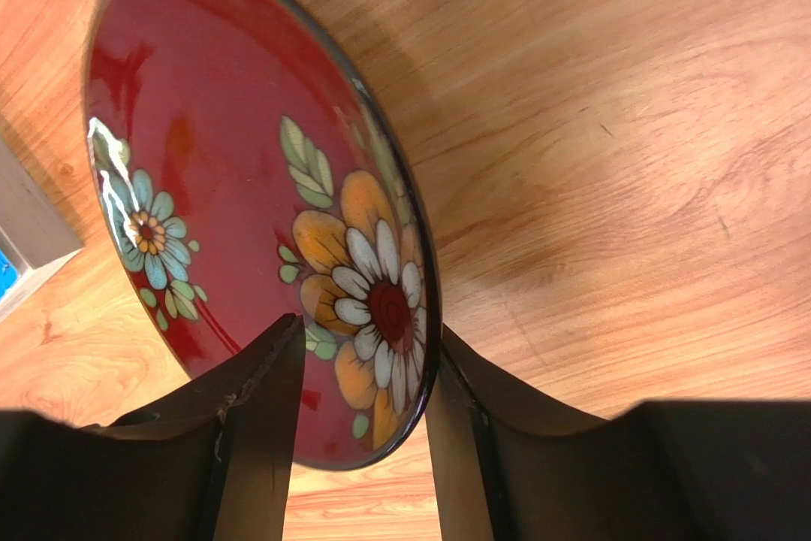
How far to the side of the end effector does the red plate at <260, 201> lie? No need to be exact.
0.03 metres left

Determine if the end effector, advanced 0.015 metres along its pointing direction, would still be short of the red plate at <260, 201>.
yep

